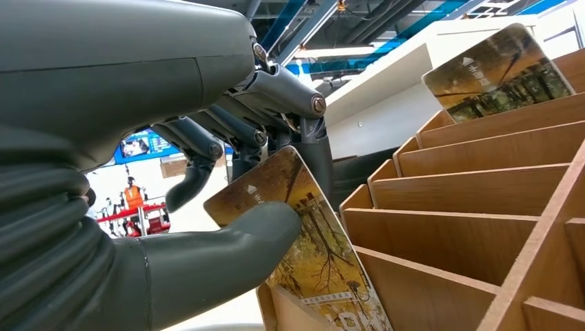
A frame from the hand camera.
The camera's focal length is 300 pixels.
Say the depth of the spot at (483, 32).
37.9 cm

